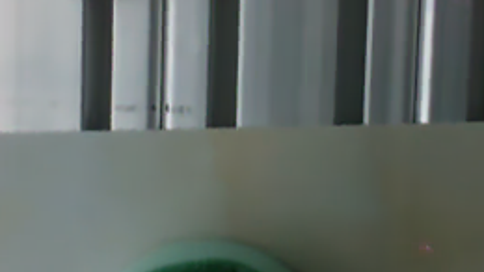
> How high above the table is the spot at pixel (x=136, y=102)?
0.0 cm
